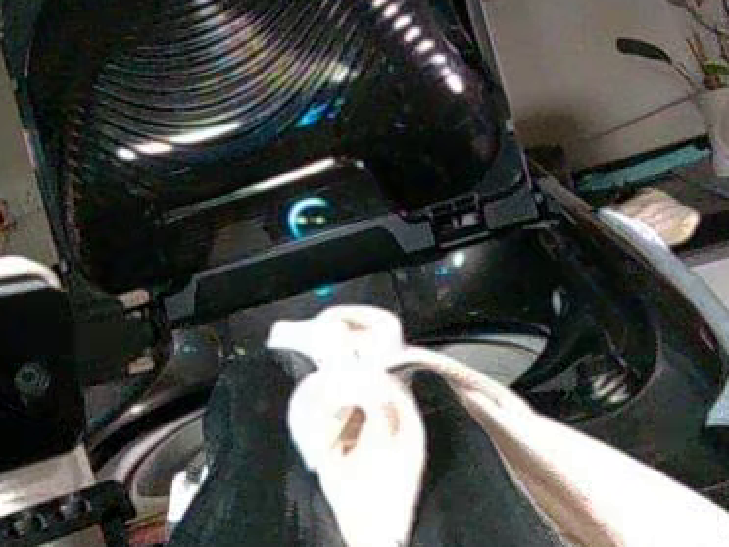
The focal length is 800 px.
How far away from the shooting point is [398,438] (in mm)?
71

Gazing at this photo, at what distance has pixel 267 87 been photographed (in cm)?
72.8

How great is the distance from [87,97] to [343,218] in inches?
10.82

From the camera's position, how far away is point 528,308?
67.8 cm

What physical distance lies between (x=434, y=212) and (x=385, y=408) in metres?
0.690

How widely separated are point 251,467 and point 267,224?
708 mm

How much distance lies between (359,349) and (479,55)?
0.681m

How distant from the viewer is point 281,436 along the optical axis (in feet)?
0.235

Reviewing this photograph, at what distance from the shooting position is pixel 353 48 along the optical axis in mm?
721

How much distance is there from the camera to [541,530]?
0.216 feet

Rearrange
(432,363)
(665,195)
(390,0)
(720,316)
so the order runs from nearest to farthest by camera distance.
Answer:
1. (432,363)
2. (720,316)
3. (390,0)
4. (665,195)

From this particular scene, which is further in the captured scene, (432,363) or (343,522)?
(432,363)

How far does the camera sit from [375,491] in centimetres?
6.7

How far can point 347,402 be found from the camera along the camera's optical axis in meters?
0.073

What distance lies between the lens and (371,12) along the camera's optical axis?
2.353 ft

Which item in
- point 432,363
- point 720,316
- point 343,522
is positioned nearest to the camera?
point 343,522

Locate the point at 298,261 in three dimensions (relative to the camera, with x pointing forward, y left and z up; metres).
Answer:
(0.779, 0.066, 0.011)

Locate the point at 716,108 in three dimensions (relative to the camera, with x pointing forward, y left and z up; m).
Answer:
(1.164, -0.481, 0.225)

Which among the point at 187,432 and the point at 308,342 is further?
the point at 187,432

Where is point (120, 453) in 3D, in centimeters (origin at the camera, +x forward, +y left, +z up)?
(72.8, 23.2, -17.2)

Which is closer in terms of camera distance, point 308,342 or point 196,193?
point 308,342

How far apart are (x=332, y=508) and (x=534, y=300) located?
2.024ft

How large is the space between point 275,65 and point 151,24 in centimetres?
12.8
